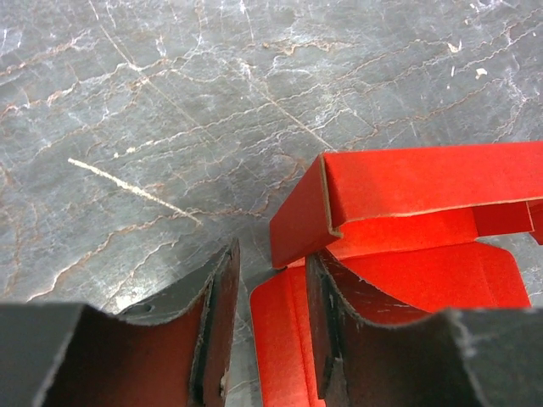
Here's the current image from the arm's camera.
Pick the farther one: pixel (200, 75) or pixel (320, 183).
pixel (200, 75)
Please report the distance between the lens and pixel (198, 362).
7 cm
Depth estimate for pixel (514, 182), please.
11 cm
